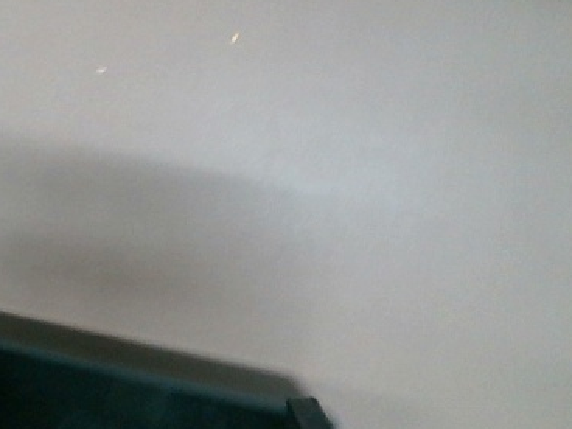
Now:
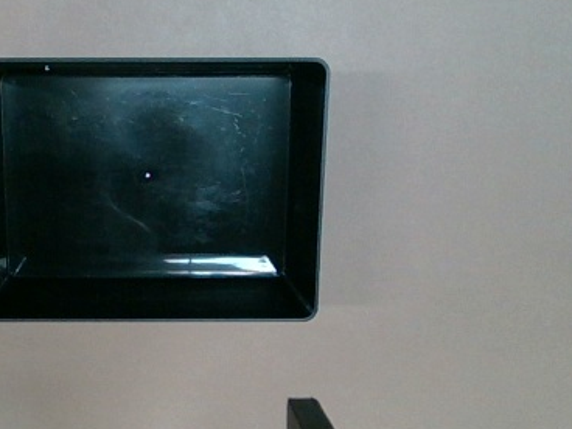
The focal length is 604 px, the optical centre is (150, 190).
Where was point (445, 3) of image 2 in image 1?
[503, 339]
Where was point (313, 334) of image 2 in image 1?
out of view
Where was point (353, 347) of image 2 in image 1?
out of view
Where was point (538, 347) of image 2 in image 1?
out of view
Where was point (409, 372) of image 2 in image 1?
out of view
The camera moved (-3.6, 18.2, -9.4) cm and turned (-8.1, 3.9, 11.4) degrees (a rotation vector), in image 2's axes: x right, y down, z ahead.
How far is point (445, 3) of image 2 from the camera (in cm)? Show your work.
Same point in image 1: (503, 339)
Lens distortion: small
Without the rotation = (503, 339) rotated by (8.1, -3.9, -11.4) degrees = (458, 183)
Shift in y = 183 - 3 = 180 px
Pixels from centre = 183 - 190 = -7 px
Depth = (focal length * move down - pixels from centre * move ahead) / shift = (604 * 18.2 - (-7) * (-9.4)) / 180 = (10992.8 - 65.8) / 180 = 10927 / 180 = 60.7 cm
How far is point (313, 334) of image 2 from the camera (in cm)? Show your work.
Same point in image 1: out of view, so can't triangulate
Depth by eye ~ 66.5 cm
